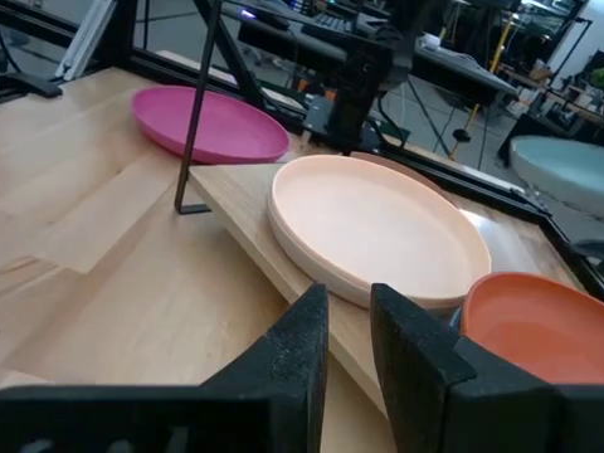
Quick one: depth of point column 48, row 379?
22 centimeters
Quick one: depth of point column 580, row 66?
417 centimeters
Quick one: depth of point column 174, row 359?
25 centimeters
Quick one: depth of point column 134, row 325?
26 centimeters
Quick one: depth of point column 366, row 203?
36 centimeters
